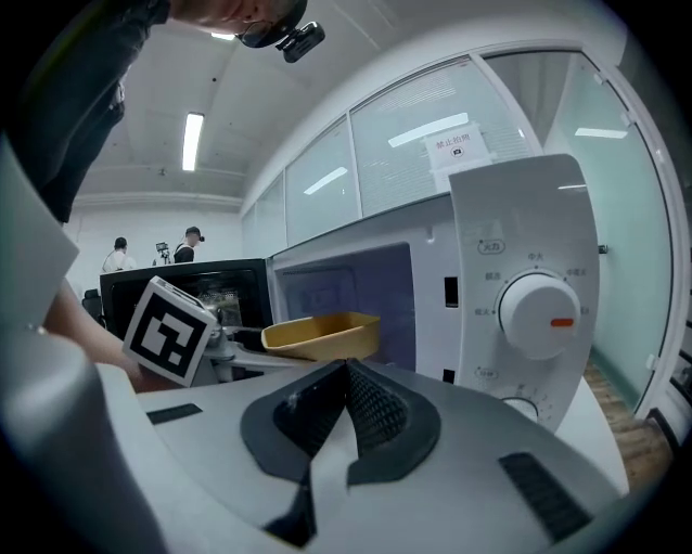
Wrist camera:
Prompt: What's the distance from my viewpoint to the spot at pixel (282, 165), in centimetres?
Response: 179.6 centimetres

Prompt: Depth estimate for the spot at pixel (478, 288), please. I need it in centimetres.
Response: 7.4 centimetres

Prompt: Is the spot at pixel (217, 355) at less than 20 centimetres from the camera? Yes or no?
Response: Yes

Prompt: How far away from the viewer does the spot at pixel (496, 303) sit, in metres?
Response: 0.068 metres

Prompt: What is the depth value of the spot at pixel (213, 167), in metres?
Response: 2.477 metres

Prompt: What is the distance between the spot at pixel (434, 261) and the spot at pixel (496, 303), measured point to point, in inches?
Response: 2.2 inches

